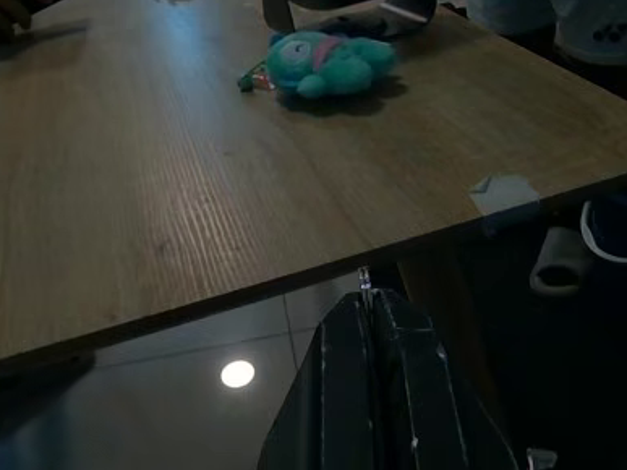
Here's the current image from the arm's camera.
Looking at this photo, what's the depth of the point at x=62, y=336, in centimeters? 29.4
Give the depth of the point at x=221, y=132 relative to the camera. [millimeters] 446
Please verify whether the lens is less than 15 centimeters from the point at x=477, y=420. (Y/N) Y
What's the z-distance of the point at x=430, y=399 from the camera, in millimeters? 76
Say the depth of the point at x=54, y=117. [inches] 20.2
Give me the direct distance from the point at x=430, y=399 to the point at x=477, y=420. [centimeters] 0.6
